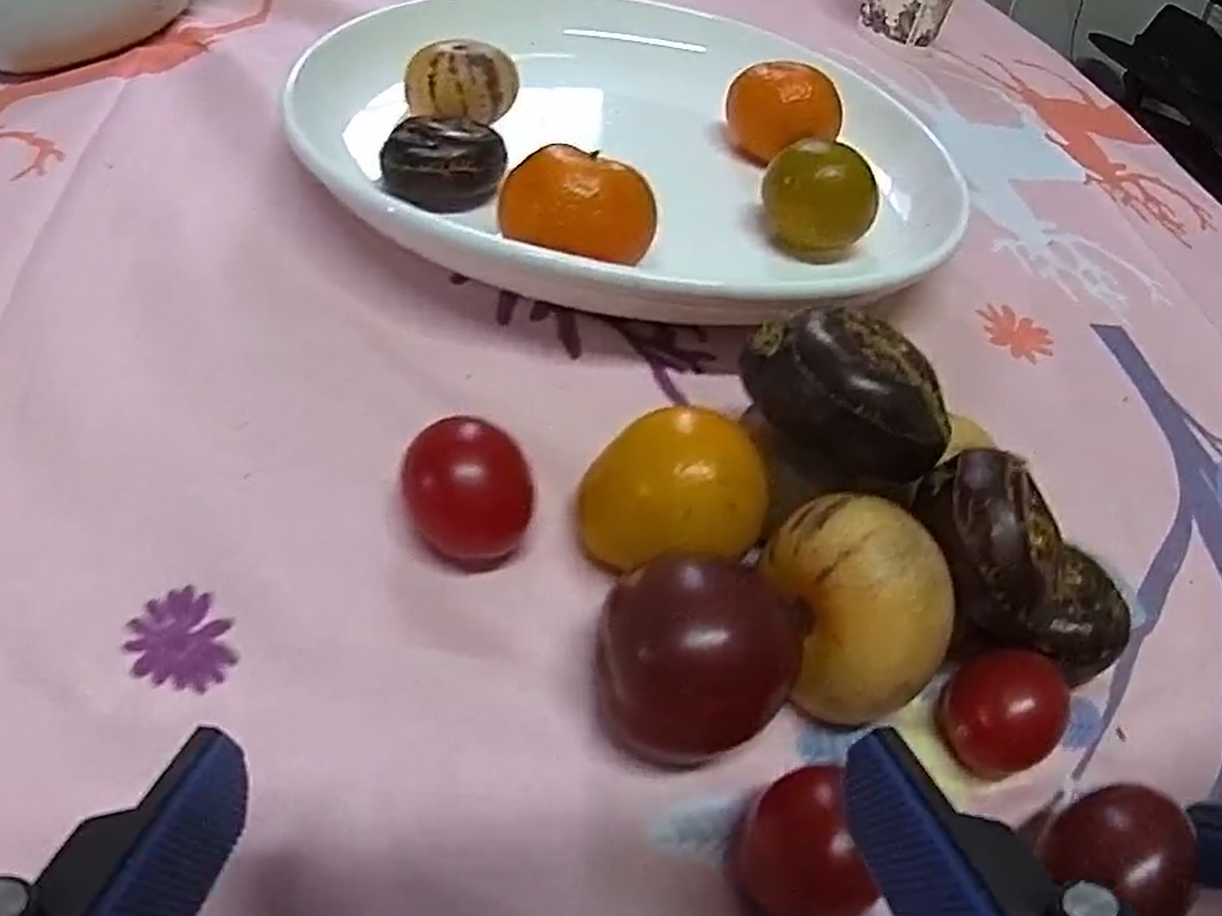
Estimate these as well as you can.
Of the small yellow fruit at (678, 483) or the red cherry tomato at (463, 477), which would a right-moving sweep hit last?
the small yellow fruit

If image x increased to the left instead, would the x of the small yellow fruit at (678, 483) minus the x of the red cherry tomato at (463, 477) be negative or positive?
negative

